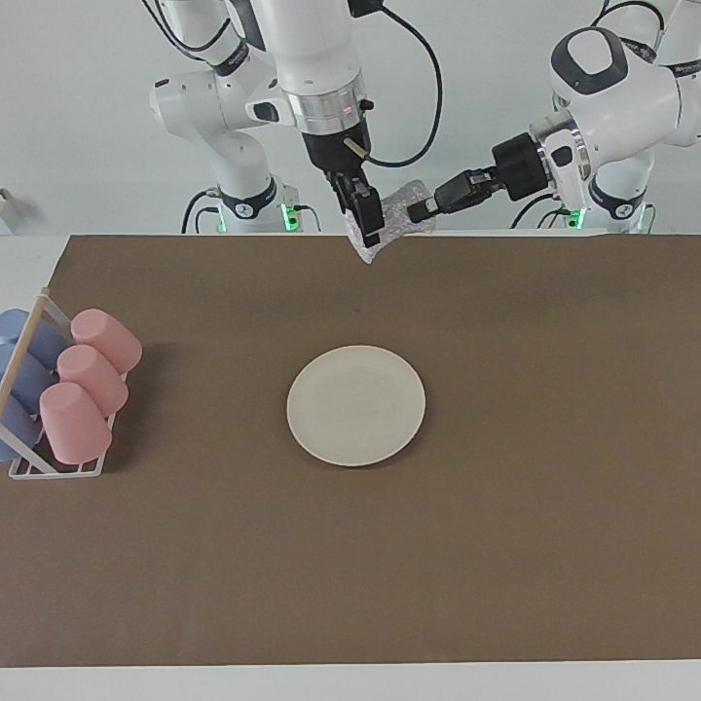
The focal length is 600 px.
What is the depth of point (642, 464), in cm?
95.8
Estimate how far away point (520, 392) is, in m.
1.03
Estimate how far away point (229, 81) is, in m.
1.07
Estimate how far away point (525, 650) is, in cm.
79.0
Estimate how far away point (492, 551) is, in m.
0.87
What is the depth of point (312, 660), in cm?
78.0
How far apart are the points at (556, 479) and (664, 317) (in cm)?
40.6
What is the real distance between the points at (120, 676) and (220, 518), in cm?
22.5
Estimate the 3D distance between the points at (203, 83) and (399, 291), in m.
0.51
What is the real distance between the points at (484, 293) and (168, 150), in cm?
117.6
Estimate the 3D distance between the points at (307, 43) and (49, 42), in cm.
135.8
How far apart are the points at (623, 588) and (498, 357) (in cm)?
42.5
